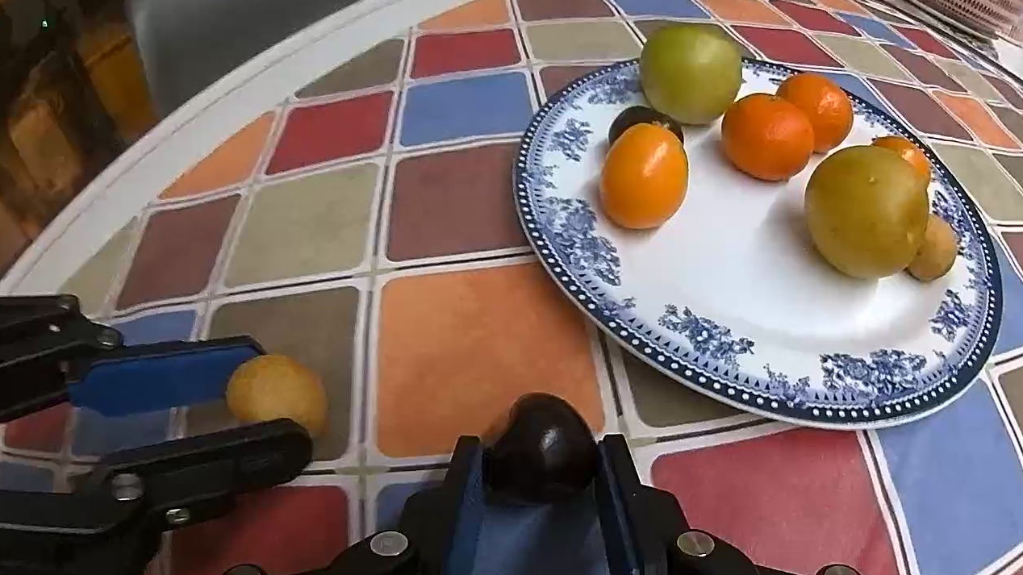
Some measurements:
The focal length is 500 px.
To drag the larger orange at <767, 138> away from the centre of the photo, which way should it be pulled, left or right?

right

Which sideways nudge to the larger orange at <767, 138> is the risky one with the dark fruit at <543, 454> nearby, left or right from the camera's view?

left

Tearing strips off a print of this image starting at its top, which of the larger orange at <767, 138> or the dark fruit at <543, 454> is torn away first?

the larger orange

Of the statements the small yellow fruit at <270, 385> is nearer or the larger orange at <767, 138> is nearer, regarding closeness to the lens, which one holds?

the small yellow fruit is nearer

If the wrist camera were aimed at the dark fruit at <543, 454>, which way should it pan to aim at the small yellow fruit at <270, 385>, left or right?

left

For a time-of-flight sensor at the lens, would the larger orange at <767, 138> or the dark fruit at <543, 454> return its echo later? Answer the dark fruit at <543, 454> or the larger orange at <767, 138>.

the larger orange

